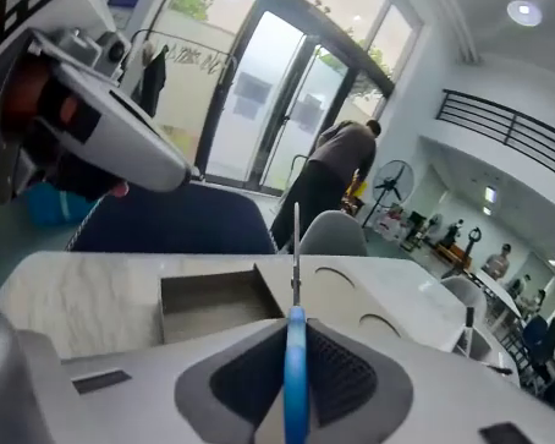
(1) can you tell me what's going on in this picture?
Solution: a gripper holds a slim tool with a blue handle over a pale table with an open box on it, in a big room with glass doors, chairs and a few people in the background.
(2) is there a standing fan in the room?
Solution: yes, in the background
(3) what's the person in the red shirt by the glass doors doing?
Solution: their shirt is dark, not red; they're bending over
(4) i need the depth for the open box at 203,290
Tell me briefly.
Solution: Depth: 0.8 ft.
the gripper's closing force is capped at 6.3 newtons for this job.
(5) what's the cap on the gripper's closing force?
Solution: the closing force is capped at 6.3 newtons.
